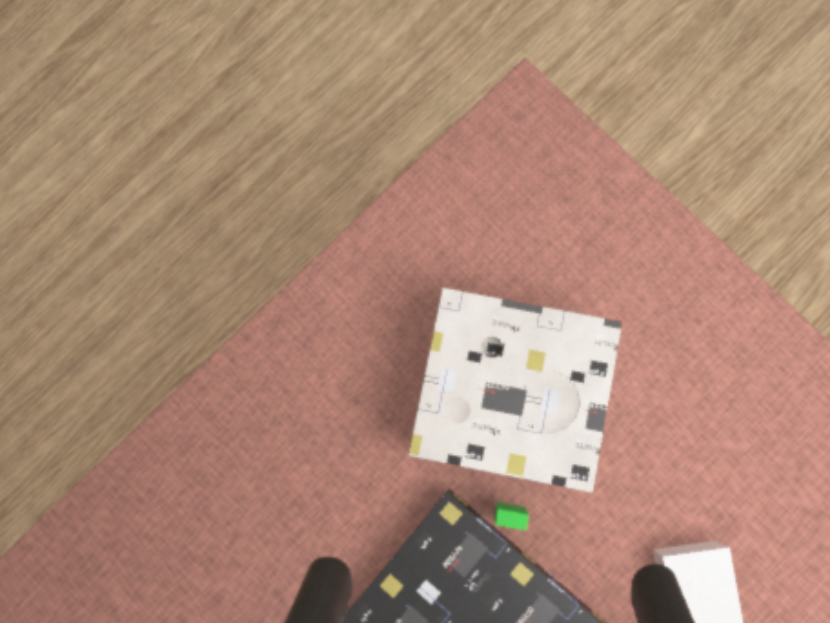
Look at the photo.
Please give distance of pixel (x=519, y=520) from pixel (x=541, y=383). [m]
0.102 meters
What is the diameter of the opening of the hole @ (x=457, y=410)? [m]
0.019 meters
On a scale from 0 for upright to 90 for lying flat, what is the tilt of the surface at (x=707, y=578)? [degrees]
90°
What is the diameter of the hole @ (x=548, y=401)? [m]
0.044 meters
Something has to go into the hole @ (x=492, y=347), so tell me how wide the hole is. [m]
0.016 meters
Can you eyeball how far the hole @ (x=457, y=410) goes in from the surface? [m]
0.004 meters
